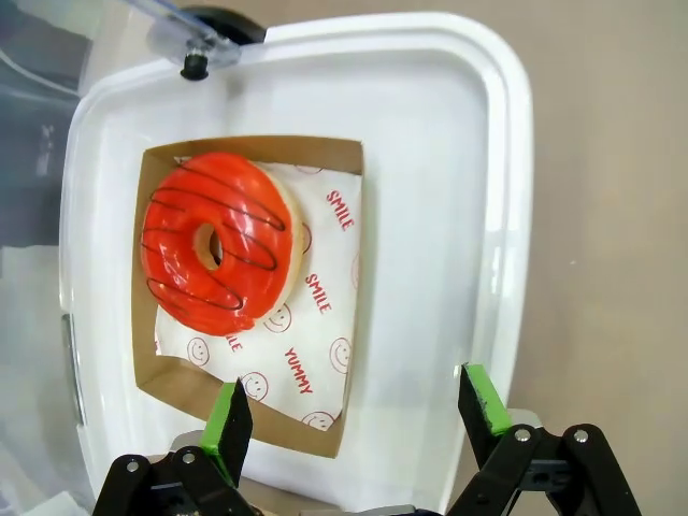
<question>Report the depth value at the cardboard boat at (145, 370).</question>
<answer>0.208 m</answer>
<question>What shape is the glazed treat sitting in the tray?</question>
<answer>It is a round ring with a hole in the middle.</answer>
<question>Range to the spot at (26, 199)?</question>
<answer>0.211 m</answer>
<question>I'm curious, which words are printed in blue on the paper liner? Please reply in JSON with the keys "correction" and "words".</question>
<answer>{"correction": "The words are printed in red, not blue.", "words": ["SMILE", "YUMMY"]}</answer>
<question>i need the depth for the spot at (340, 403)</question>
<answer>0.195 m</answer>
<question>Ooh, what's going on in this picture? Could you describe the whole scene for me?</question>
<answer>A glazed treat with dark drizzled lines sits on printed paper in a brown cardboard tray, which rests on a white plastic surface with a raised rim. Two black gripper fingers with green pads reach in from the bottom of the view. The surface around it is a plain beige, with some grey and clear material on the left.</answer>
